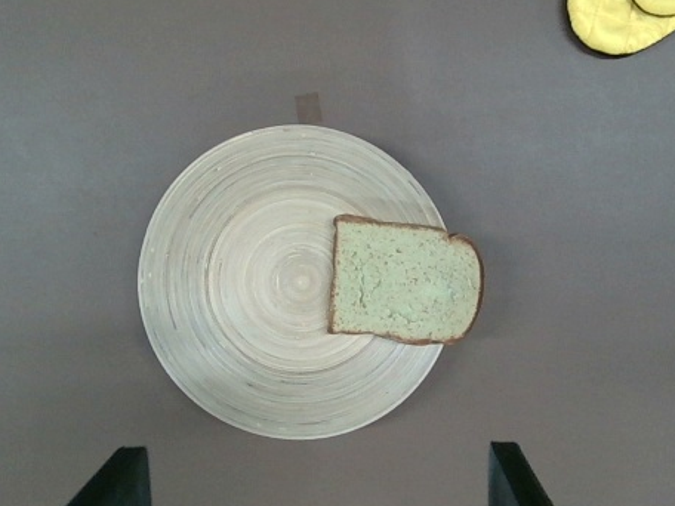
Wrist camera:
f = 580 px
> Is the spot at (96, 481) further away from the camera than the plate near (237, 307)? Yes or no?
no
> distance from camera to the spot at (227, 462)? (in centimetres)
60.7
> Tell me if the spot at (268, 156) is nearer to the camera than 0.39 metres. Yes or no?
no
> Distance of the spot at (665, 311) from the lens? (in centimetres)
55.9
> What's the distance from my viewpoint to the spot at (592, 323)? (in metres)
0.566
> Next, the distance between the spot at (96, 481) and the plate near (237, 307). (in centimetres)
44.9
